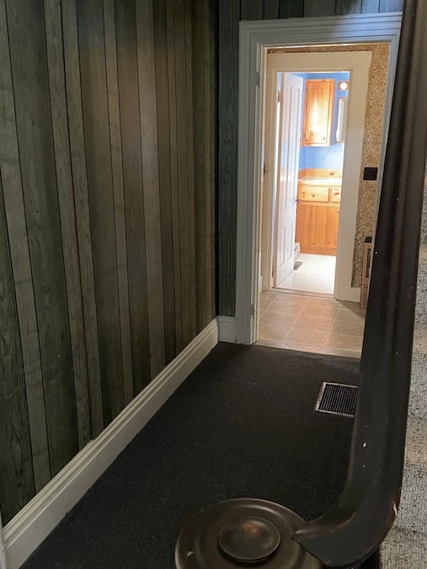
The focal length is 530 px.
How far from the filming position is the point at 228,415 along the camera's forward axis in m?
2.84

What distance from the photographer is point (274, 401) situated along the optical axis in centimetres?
298

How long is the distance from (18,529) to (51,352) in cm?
62

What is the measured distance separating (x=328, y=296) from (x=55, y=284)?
342 cm

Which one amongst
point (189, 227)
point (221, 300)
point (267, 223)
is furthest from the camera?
point (267, 223)

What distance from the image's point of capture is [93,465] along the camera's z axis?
230 cm

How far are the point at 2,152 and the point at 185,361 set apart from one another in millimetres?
1901

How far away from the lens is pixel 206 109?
10.6 feet

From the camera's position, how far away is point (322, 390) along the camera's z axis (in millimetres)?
3123

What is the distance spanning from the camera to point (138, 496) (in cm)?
223

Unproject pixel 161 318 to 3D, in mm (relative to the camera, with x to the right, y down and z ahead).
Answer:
(-284, 185, 2878)

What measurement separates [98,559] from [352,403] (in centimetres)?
163

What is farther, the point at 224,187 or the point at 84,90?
the point at 224,187

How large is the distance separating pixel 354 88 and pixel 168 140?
2.25m

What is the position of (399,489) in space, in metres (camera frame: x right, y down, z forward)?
(0.28, 0.31, 0.79)

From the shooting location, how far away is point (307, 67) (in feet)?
14.4

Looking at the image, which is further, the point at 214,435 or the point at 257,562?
the point at 214,435

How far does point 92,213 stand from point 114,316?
50 centimetres

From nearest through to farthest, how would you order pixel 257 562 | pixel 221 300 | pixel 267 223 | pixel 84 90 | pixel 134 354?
pixel 257 562, pixel 84 90, pixel 134 354, pixel 221 300, pixel 267 223

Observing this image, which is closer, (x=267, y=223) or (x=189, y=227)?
(x=189, y=227)

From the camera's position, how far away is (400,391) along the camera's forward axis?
90cm

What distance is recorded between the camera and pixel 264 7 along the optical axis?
3.12 meters

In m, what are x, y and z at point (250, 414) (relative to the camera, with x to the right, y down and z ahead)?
(0.20, 0.70, 2.85)
